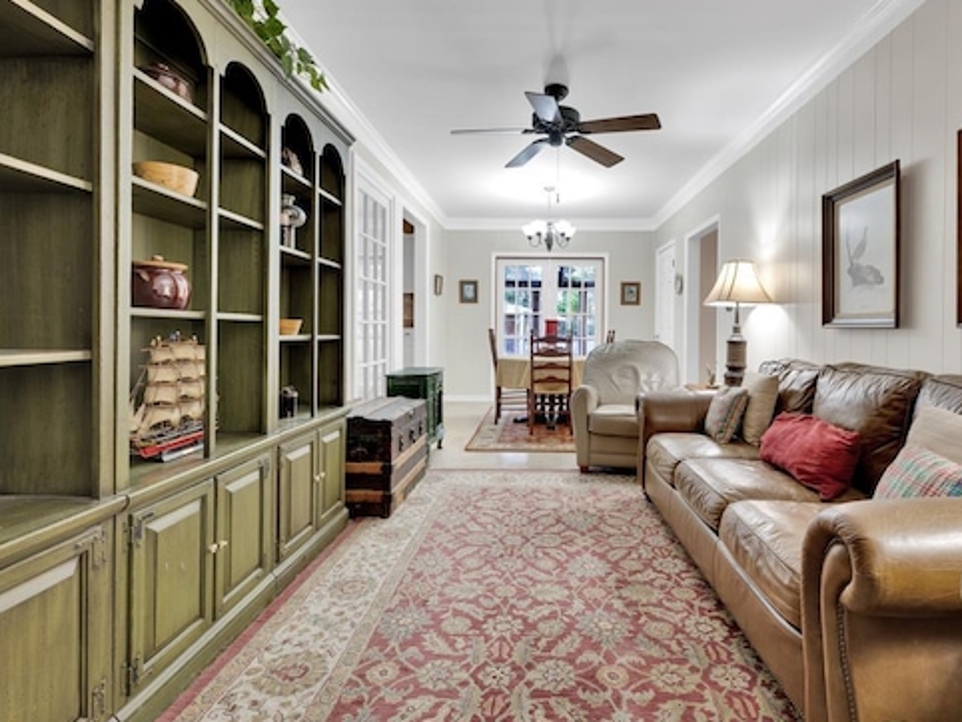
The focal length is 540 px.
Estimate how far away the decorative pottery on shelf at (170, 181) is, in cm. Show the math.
Edges: (133, 164), (197, 186)
Physical size ≈ 21.8 cm
Apparent size = √((197 − 133)² + (186 − 164)²) = 68 px
Depth = focal length × physical size / apparent size = 540 × 21.8 / 68 = 173.1 cm
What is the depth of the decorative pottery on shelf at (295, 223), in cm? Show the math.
Edges: (294, 195), (294, 249)
Physical size ≈ 25.0 cm
Apparent size = 249 − 195 = 54 px
Depth = focal length × physical size / apparent size = 540 × 25.0 / 54 = 250.0 cm
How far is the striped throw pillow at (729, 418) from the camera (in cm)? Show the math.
Edges: (734, 387), (717, 443)
Physical size ≈ 33.0 cm
Apparent size = √((734 − 717)² + (443 − 387)²) = 59 px
Depth = focal length × physical size / apparent size = 540 × 33.0 / 59 = 302.0 cm
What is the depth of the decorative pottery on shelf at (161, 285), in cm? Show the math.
Edges: (131, 282), (191, 282)
Physical size ≈ 18.5 cm
Apparent size = 191 − 131 = 60 px
Depth = focal length × physical size / apparent size = 540 × 18.5 / 60 = 166.5 cm
